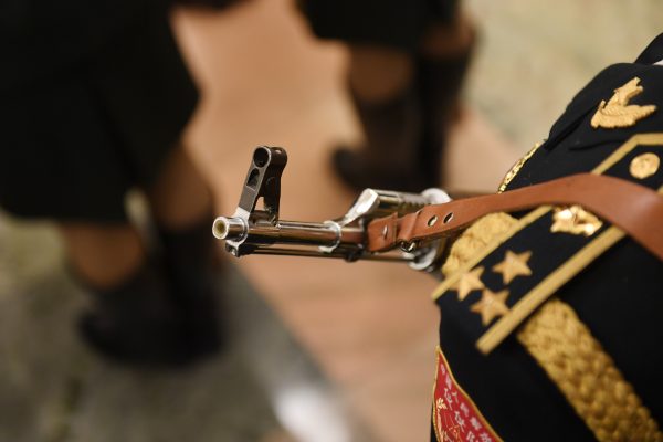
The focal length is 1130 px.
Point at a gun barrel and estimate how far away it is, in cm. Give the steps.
Pixel: (286, 232)
Endpoints: (212, 229), (362, 237)
Size in pixels = √((362 - 212)² + (237 - 229)²) = 150 px
True size ≈ 13.0 cm
Depth = focal length × true size / size in pixels = 1130 × 13.0 / 150 = 97.9 cm
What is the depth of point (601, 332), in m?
0.85
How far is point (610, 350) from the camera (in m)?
0.85
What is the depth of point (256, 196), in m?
0.95
